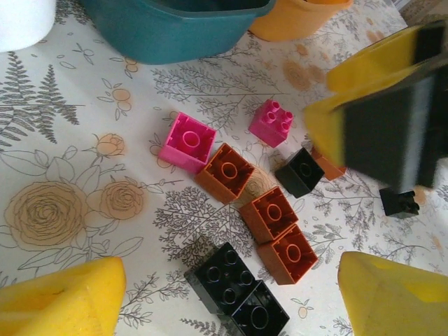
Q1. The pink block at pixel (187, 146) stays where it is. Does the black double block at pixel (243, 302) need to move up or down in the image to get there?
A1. Up

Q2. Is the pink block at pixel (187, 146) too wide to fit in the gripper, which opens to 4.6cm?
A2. Nope

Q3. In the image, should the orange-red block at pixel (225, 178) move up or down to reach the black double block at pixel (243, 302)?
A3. Down

